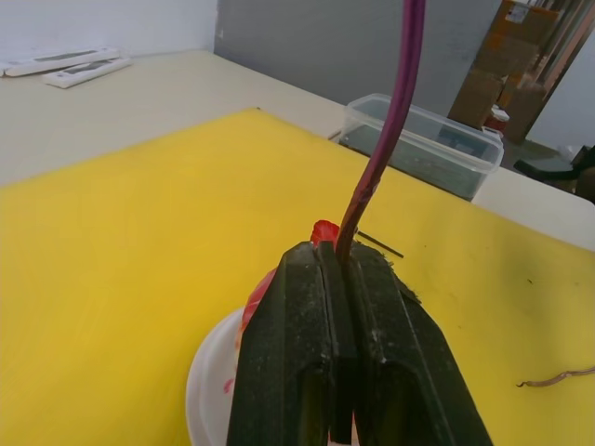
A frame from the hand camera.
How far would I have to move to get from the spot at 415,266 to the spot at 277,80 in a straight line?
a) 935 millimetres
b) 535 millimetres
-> b
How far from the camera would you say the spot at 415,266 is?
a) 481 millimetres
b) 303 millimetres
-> b
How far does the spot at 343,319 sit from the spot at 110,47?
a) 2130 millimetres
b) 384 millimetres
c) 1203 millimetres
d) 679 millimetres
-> d
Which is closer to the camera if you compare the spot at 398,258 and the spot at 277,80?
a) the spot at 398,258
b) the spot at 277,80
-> a
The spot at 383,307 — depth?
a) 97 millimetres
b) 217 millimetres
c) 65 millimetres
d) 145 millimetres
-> c
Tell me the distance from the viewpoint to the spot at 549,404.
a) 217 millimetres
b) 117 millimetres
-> a
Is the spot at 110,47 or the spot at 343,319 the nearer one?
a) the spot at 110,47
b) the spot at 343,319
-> b
